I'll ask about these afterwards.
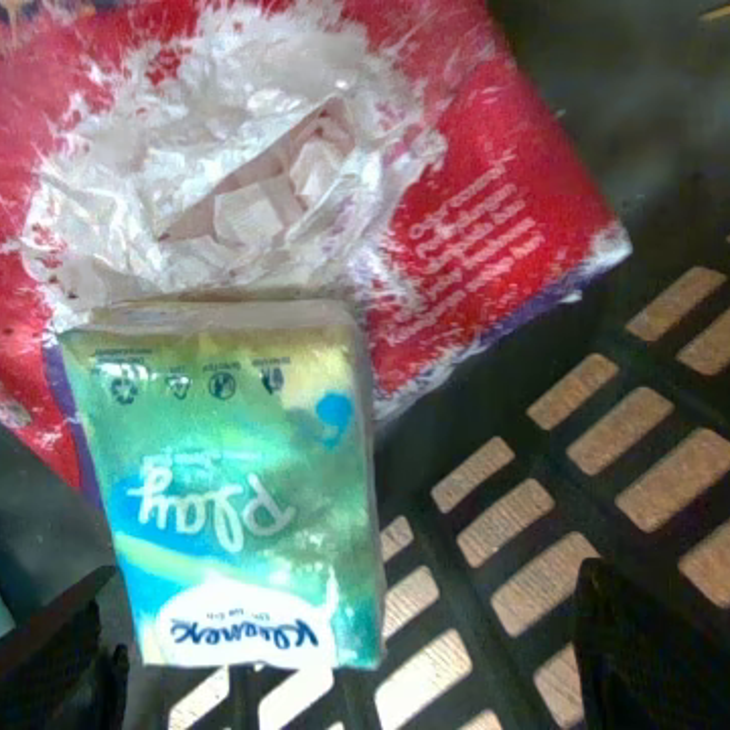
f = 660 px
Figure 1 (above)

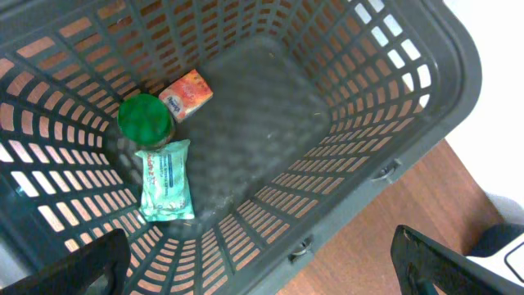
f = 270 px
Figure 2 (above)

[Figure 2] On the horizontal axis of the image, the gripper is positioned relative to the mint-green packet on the right.
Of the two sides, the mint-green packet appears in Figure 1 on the left.
